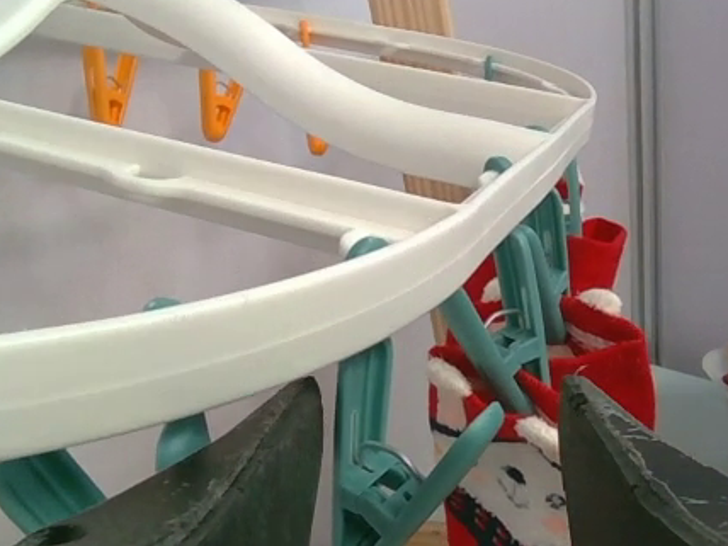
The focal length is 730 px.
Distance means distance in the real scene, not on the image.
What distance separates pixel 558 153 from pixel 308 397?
107 mm

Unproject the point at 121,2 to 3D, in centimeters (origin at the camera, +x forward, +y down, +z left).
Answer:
(24.1, -8.4, 7.5)

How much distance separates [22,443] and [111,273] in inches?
17.51

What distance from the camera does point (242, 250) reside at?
1.899ft

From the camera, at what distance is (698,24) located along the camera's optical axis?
0.810 m

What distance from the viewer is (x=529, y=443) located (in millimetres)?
201

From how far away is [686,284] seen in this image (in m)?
0.916

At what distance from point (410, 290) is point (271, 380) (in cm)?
3.1

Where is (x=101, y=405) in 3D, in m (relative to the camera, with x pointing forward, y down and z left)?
(0.094, 0.017, 0.032)

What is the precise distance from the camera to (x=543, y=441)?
193 mm

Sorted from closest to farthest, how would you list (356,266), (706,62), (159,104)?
1. (356,266)
2. (159,104)
3. (706,62)

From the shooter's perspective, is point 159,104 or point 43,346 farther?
point 159,104

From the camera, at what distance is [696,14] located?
2.647ft

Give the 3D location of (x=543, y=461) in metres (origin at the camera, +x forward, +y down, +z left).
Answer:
(0.207, 0.055, -0.053)

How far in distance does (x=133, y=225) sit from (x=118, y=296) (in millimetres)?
50

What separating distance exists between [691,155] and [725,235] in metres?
0.107

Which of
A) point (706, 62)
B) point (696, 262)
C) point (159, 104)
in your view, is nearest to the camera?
point (159, 104)

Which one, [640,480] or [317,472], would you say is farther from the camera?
[317,472]

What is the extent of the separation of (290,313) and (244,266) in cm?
47.8

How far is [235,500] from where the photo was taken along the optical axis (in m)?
0.088

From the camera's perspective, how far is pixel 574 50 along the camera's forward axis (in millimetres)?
793

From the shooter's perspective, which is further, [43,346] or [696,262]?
[696,262]

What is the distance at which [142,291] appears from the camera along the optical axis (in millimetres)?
531
